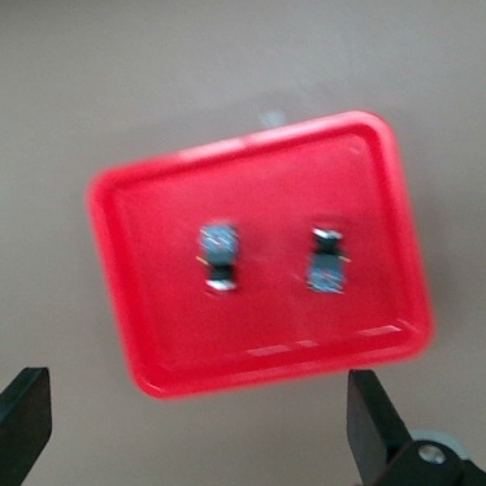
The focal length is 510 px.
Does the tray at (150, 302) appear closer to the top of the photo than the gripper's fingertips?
Yes.
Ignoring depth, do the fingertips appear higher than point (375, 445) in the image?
Yes.
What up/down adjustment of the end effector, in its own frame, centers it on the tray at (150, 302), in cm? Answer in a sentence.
The up/down offset of the tray at (150, 302) from the tool axis, in gripper coordinates, is 10.7 cm down.
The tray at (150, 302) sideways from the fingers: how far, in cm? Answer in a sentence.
Compared with the fingertips, the tray sits off to the side by 8.8 cm to the left.
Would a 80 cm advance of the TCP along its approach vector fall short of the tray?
no
